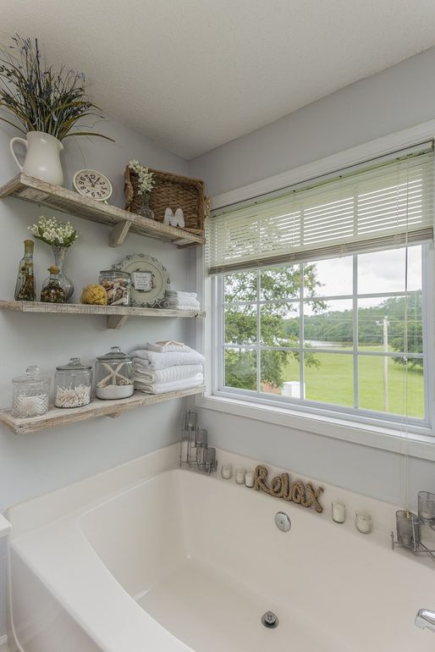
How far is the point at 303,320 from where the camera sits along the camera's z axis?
1.82 m

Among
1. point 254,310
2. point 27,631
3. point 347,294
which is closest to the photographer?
point 27,631

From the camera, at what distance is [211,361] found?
7.10 feet

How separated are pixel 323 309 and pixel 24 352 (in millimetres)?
1403

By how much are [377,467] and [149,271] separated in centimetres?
143

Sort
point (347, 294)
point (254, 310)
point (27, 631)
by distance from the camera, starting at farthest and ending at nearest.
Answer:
1. point (254, 310)
2. point (347, 294)
3. point (27, 631)

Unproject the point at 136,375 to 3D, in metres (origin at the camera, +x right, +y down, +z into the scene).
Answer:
(-0.41, 0.25, 1.73)

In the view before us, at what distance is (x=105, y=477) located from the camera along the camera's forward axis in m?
1.69

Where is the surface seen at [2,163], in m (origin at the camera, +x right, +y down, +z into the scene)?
(-0.86, -0.65, 1.36)

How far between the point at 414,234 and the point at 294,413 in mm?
968

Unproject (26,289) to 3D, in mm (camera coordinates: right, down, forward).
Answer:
(-743, -143, 1323)

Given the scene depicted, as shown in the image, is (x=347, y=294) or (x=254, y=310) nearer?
(x=347, y=294)

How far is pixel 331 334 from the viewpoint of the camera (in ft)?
5.62

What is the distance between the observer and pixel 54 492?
150 centimetres

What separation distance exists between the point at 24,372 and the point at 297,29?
5.59ft

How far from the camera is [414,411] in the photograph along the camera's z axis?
1450 mm

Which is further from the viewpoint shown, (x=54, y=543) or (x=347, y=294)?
(x=347, y=294)

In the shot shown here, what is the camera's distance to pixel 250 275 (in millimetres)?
2076

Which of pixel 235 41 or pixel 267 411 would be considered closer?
pixel 235 41

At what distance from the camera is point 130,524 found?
1.68 metres

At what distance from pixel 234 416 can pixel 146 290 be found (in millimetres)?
852

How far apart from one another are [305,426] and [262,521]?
51cm

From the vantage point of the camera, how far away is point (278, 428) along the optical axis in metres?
1.75
